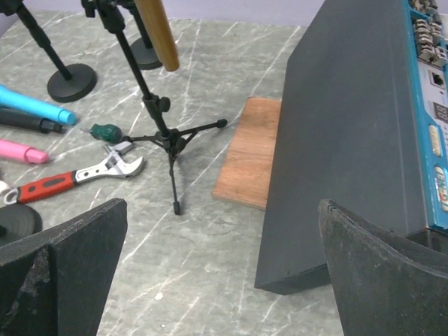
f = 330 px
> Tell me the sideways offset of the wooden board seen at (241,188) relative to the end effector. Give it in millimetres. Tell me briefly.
Should be 19 mm right.
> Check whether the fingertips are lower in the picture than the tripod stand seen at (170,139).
Yes.
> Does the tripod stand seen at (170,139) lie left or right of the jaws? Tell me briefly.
From what I can see, left.
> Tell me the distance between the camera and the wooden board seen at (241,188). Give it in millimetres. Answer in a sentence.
It's about 530 mm away.
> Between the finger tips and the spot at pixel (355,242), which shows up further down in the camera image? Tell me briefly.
In the camera image, the spot at pixel (355,242) appears further down.
